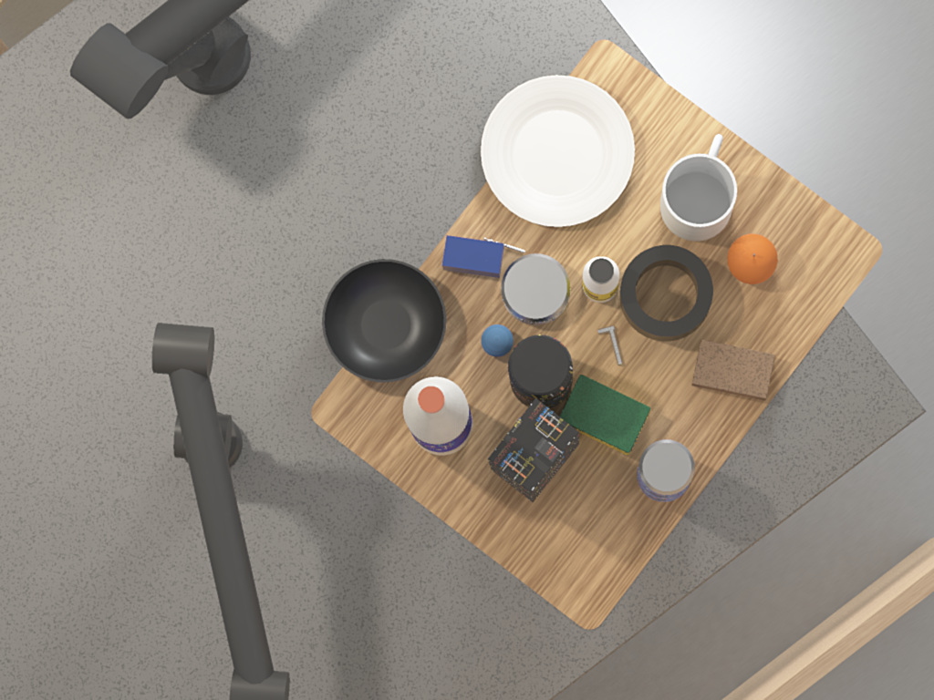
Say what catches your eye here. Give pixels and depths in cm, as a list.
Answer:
- sponge (605, 415): 375.8 cm
- bottle (600, 279): 369.1 cm

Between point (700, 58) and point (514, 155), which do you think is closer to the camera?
point (514, 155)

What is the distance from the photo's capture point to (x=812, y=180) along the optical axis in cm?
466.0

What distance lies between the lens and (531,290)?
378.2 centimetres

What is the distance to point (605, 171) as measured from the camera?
3824 millimetres

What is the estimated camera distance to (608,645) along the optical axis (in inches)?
148.16

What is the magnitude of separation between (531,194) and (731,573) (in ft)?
3.220

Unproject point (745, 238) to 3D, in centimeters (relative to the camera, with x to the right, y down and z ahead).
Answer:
(34.0, -13.6, 377.0)

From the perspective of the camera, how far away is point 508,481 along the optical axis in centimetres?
375.2

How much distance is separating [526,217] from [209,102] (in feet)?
1.393

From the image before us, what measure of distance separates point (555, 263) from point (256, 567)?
0.522m

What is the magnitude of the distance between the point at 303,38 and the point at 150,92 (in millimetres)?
368

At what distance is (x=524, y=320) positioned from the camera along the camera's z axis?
12.409 feet

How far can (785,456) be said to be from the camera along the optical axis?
3.784 m

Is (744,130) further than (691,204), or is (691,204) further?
(744,130)

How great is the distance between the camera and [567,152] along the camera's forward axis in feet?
12.575

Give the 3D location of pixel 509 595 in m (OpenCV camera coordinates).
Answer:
(0.052, 0.300, 3.775)
